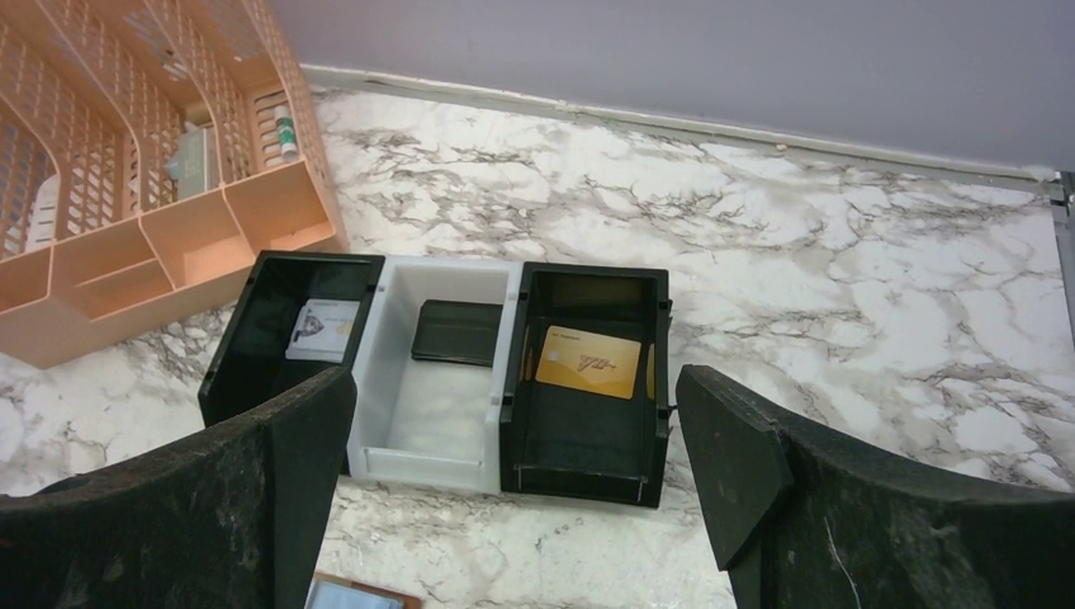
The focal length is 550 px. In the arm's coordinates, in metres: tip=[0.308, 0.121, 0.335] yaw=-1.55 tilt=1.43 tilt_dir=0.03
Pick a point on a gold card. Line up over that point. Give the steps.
Gold card: pixel (587, 362)
Spot straight below the gripper: (566, 549)
Gap right in the image ≈ 0.025 m
Gap up in the image ≈ 0.153 m
Image right, in the arm's axes = (cos(yaw), sin(yaw)) = (cos(-1.55), sin(-1.55)) = (0.021, -1.000)
Image up, in the arm's axes = (-sin(yaw), cos(yaw)) = (1.000, 0.021)
Move = gap right · image right + gap up · image up = 0.025 · (0.021, -1.000) + 0.153 · (1.000, 0.021) = (0.154, -0.022) m
Goal = tip + move = (0.308, 0.121) + (0.154, -0.022) = (0.462, 0.099) m
Distance to move = √(0.154² + (-0.022)²) = 0.156 m
Lined up already (within 0.02 m)? 0.156 ≥ 0.02, so no
